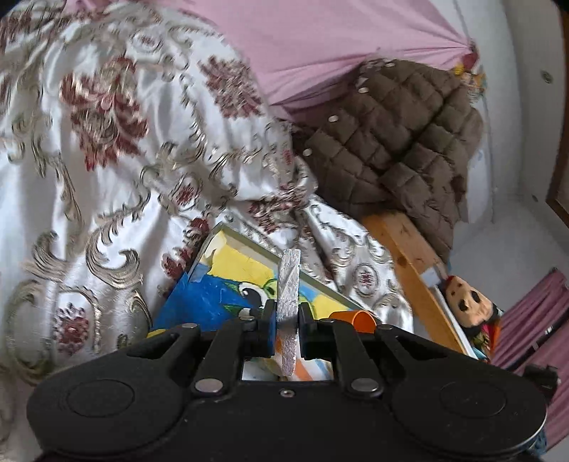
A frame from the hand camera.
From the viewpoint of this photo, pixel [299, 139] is 84.3 cm away.
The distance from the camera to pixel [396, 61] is 68.6 cm.
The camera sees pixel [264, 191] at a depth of 48.8 cm.
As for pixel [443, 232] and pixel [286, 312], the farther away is pixel [443, 232].
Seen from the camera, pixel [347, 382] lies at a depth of 6.0 cm.
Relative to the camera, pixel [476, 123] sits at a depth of 64.4 cm.
